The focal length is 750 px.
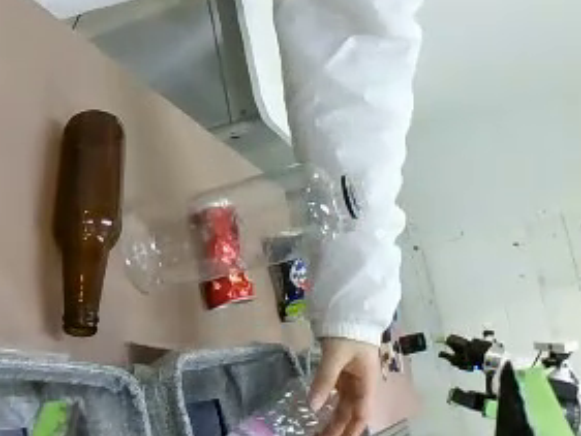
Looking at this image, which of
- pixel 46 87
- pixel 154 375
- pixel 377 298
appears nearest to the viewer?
pixel 154 375

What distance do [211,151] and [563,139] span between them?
108.22 inches

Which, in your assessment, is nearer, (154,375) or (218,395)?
(154,375)

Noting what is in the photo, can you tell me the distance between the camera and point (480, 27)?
8.655 feet

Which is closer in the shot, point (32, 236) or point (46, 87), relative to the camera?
point (32, 236)

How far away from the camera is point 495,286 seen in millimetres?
3381

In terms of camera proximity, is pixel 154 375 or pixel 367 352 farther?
pixel 367 352

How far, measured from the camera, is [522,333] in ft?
10.922

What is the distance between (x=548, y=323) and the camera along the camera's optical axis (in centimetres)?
329.7

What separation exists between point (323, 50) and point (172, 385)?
1.190ft

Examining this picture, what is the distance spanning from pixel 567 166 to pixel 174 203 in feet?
9.488

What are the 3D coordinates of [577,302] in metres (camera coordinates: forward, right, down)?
(3.269, 1.327, 0.393)

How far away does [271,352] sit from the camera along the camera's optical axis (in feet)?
2.515

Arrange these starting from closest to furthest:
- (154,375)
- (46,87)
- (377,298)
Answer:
1. (154,375)
2. (46,87)
3. (377,298)

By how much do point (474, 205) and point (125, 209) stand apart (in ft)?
9.544

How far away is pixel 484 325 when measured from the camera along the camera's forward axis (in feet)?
11.088

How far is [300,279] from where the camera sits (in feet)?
3.641

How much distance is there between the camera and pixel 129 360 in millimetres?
637

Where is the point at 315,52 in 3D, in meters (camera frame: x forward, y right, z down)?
(0.720, 0.025, -0.162)

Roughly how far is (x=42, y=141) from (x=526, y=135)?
3.116 m

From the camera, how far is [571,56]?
9.794 feet

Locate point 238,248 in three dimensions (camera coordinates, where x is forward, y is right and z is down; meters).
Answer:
(0.674, -0.047, 0.028)

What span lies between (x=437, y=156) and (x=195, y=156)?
2713mm
